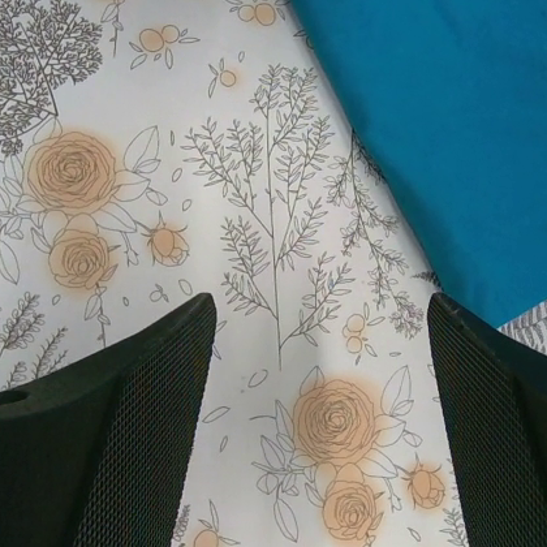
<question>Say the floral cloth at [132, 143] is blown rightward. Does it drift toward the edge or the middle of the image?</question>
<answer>The middle.</answer>
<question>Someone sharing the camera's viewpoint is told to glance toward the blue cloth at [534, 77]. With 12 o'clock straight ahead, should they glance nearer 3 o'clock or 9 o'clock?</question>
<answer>3 o'clock.</answer>
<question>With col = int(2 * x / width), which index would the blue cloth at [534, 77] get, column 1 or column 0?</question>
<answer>Column 1.</answer>
